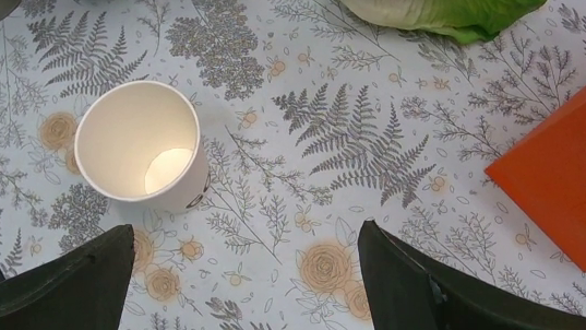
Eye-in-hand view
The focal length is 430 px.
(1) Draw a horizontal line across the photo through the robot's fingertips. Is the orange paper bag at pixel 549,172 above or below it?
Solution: Above.
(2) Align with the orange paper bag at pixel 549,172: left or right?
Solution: right
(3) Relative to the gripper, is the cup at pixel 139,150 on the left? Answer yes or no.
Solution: Yes.
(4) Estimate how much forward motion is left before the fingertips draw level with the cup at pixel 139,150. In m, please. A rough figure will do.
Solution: 0.18
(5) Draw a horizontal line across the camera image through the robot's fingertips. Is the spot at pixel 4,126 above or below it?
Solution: Above.
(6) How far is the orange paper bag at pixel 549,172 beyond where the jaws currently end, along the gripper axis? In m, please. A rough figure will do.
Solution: 0.11
